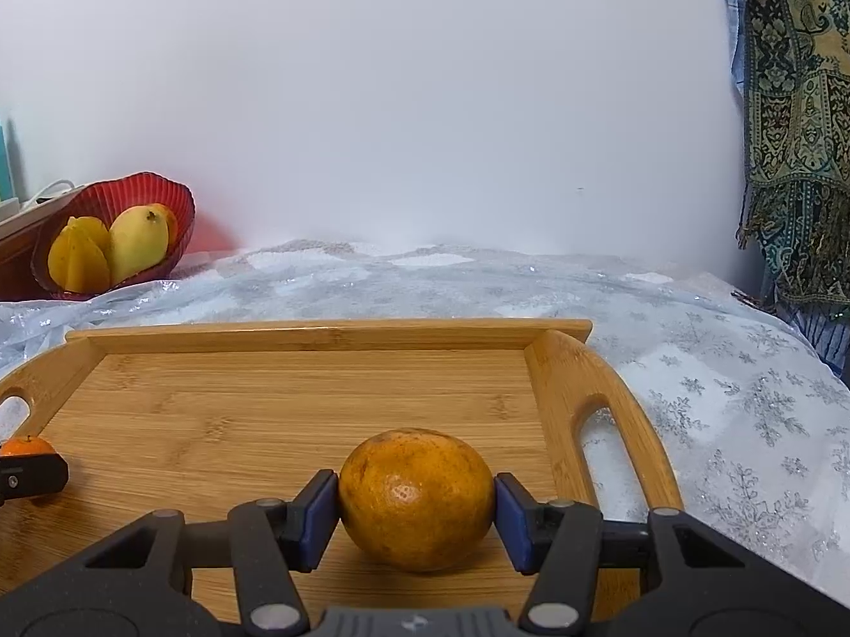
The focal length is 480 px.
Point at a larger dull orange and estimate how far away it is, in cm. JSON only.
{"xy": [416, 489], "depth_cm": 12.3}
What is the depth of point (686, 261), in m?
0.57
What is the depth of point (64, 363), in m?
0.27
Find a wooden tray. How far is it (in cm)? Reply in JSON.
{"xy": [199, 420], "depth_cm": 23.9}
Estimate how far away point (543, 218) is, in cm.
56.9
